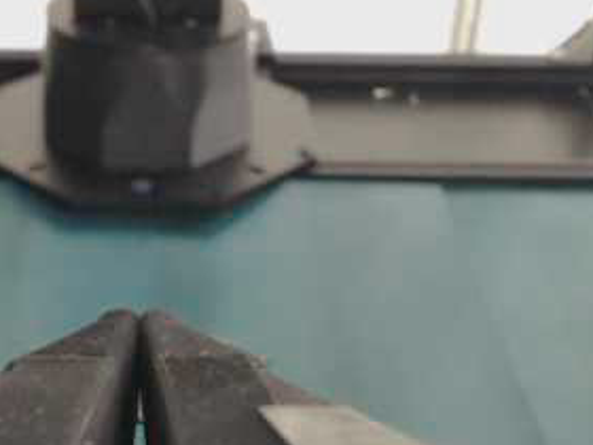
point [333, 200] or point [433, 5] farther away:
point [433, 5]
point [450, 285] or point [488, 424] farther away:
point [450, 285]
point [303, 9] or point [337, 128] farther away:
point [303, 9]
camera range to point [384, 109] (mm):
814
